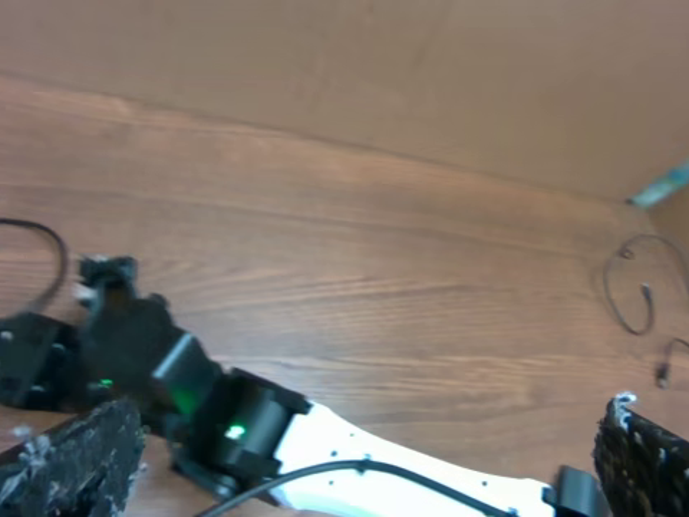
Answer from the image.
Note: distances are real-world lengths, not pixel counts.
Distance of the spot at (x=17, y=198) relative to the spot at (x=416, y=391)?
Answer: 525 mm
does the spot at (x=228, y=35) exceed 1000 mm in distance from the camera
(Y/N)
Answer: N
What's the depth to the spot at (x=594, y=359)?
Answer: 754 mm
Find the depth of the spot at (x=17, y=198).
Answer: 547 mm
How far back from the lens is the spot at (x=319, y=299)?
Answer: 622 mm
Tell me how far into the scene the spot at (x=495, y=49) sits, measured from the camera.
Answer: 666 mm
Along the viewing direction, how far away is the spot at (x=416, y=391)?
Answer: 604 mm
